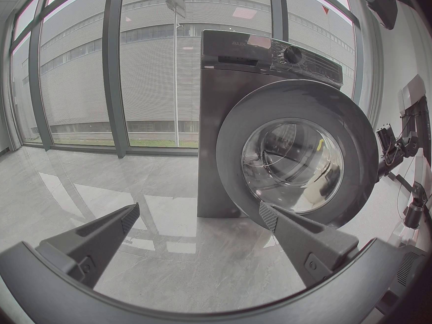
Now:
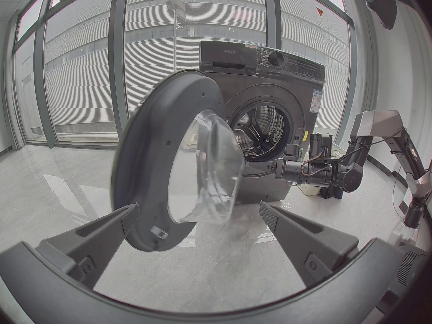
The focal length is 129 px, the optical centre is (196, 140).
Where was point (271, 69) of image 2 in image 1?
[287, 67]
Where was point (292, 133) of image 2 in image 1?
[306, 143]
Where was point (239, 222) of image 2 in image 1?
[244, 238]
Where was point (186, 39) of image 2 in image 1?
[186, 39]
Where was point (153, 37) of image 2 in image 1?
[151, 34]
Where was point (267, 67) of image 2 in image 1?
[283, 64]
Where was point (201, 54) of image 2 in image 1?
[203, 50]
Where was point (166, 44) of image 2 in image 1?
[165, 41]
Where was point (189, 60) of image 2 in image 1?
[190, 59]
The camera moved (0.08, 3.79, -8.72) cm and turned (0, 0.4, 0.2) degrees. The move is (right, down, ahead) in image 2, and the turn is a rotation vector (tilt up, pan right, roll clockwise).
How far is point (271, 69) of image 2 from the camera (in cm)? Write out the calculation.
Match in image 1: (287, 67)
Lens distortion: too large to triangulate
Depth ≈ 40.8 cm
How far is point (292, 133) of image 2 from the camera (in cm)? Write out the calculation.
Match in image 1: (306, 143)
Lens distortion: too large to triangulate
Depth ≈ 51.9 cm
